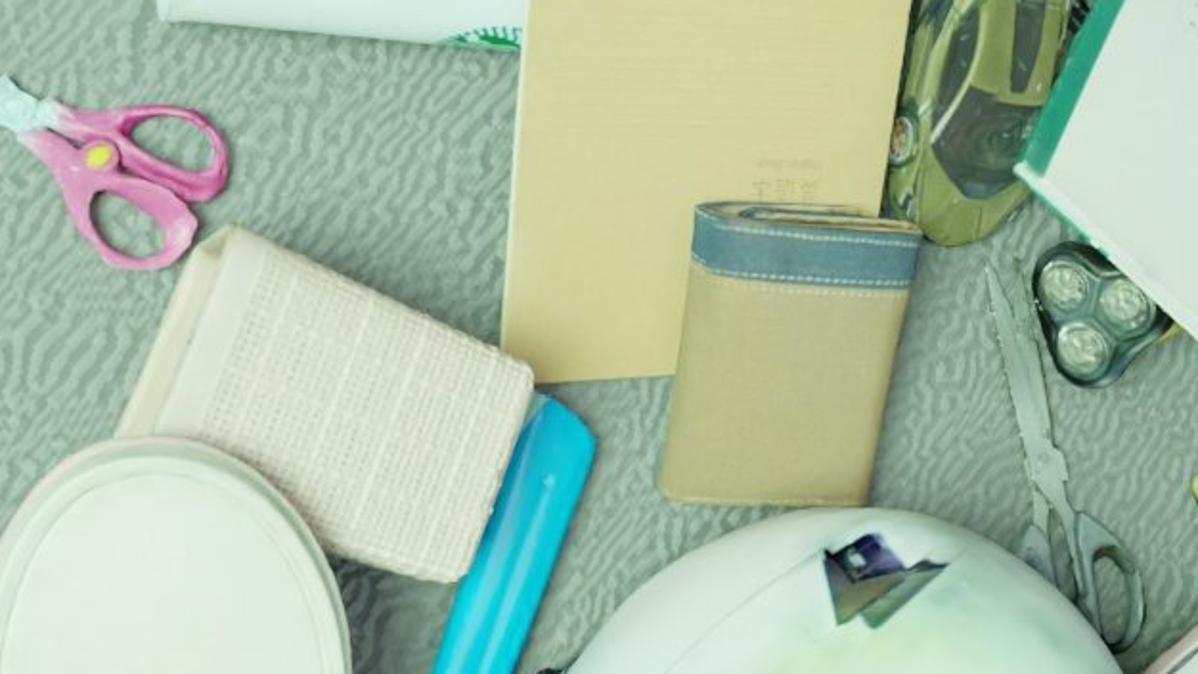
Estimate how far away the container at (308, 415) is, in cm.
58.4
